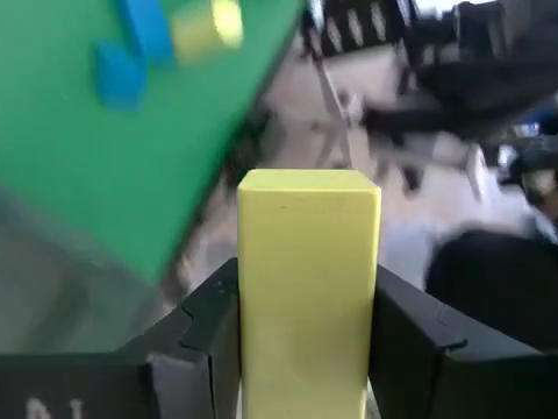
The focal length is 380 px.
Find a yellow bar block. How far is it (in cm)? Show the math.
Pixel: (308, 210)
Endpoints: (240, 294), (373, 294)
Size in pixels = 373 - 240 = 133 px
True size ~ 2.9 cm
Distance = focal length * true size / size in pixels = 380 * 2.9 / 133 = 8.3 cm
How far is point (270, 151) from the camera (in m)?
0.36
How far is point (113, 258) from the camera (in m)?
0.29
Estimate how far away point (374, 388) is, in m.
0.08
